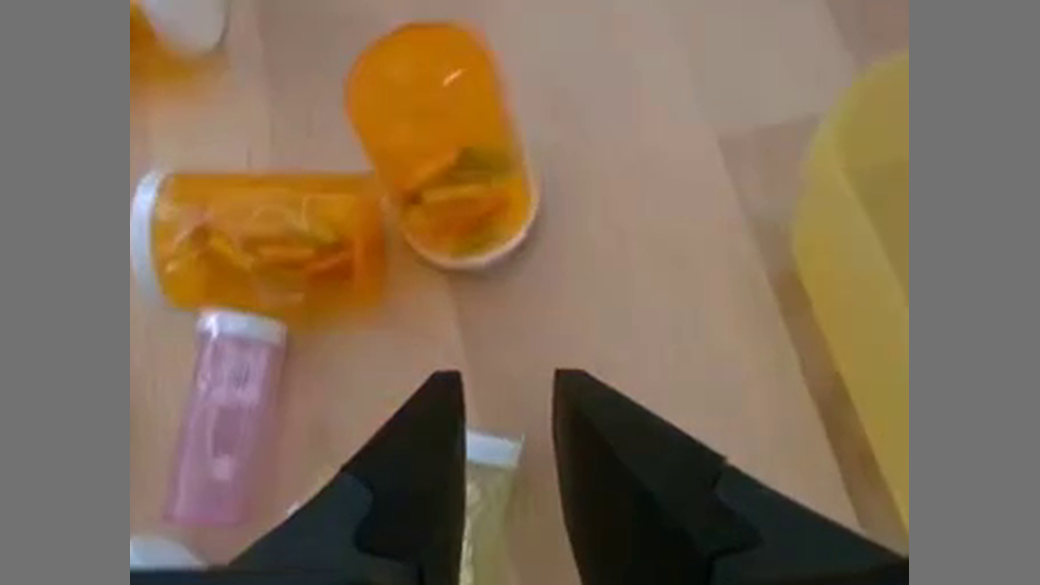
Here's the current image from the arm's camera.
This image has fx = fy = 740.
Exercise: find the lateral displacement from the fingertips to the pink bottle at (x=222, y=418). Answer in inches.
Left 3.0 inches.
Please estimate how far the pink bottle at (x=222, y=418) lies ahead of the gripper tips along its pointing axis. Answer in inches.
About 3.8 inches.
